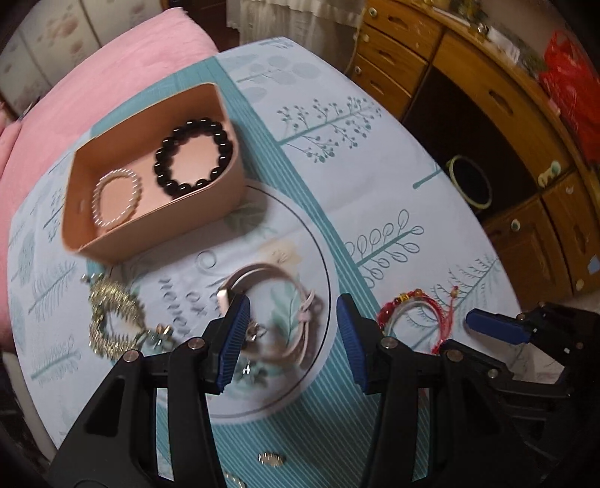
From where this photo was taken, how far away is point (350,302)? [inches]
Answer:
Around 4.2 inches.
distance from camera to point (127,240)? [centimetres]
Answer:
Its depth is about 14.3 centimetres.
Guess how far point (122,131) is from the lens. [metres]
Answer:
It's roughly 0.170 metres from the lens.
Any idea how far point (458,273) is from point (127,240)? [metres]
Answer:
Just about 0.274 metres.
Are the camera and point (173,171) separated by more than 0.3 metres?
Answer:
No
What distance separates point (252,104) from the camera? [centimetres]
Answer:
22.3 centimetres.
